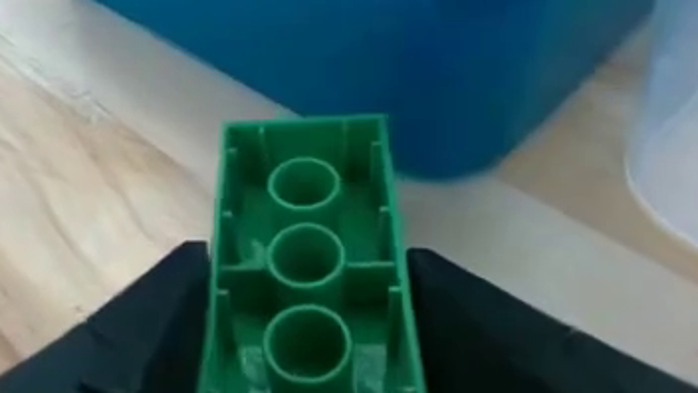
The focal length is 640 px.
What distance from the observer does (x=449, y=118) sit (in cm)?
12.6

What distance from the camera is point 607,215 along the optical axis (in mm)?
128

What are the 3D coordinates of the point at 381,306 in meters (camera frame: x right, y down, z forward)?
(0.004, 0.017, 0.101)

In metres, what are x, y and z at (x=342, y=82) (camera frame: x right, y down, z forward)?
(-0.002, -0.024, 0.134)

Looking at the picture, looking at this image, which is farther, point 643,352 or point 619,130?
point 619,130

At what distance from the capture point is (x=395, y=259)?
0.319ft

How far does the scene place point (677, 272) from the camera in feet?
0.392

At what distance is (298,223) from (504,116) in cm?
4.9

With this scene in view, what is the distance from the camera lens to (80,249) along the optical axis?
119 millimetres

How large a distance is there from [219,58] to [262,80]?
0.047 ft

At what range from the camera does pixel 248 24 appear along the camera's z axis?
141 mm

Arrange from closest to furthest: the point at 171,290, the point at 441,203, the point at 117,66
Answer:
the point at 171,290 < the point at 441,203 < the point at 117,66

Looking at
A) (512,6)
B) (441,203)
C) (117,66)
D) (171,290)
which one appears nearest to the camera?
(171,290)

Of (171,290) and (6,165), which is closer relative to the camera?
(171,290)

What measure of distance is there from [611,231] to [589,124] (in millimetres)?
28

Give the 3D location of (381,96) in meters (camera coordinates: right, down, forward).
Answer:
(0.006, -0.020, 0.130)

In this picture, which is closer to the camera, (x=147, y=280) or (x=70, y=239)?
(x=147, y=280)

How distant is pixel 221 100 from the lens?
14.8cm

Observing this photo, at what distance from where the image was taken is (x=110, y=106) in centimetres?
14.6

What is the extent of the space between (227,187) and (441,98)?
0.143 ft

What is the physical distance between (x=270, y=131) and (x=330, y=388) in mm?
48

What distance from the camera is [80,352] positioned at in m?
0.065

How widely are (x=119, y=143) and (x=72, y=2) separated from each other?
0.065 m
